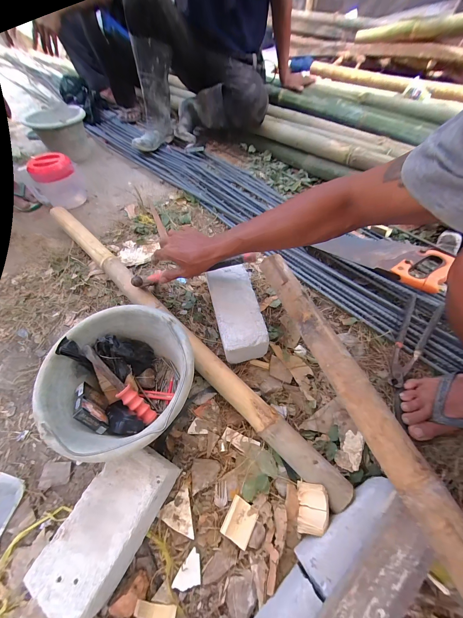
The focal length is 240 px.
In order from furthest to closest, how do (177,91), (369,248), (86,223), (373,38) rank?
(177,91), (373,38), (86,223), (369,248)

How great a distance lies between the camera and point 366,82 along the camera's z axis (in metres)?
1.125

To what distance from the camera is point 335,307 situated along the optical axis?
0.653 metres

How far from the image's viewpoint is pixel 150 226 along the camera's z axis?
2.670 feet

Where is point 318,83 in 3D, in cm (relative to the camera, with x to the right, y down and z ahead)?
(43.9, -113.6, 120.9)

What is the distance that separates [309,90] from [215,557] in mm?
1741

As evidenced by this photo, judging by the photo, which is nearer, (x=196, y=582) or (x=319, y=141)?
(x=196, y=582)

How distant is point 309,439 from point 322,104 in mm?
1363

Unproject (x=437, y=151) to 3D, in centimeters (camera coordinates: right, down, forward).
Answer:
(18.8, -14.3, 21.8)

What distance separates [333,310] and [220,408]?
15.39 inches

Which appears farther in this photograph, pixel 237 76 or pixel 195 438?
pixel 237 76

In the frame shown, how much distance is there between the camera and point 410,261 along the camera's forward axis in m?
0.609

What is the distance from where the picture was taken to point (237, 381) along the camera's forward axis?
50.6 cm

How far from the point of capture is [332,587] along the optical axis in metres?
0.326

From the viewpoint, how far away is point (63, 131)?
105.6 centimetres

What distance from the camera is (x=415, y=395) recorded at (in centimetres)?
49.5

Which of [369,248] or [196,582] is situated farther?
[369,248]

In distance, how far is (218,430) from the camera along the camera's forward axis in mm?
509

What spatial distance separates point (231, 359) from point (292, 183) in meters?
0.776

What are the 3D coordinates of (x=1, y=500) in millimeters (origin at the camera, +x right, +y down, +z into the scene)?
(-416, 345, 432)

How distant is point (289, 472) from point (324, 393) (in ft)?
0.568

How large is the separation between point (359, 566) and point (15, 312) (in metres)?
0.870

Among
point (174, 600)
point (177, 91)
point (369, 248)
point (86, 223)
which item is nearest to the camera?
point (174, 600)
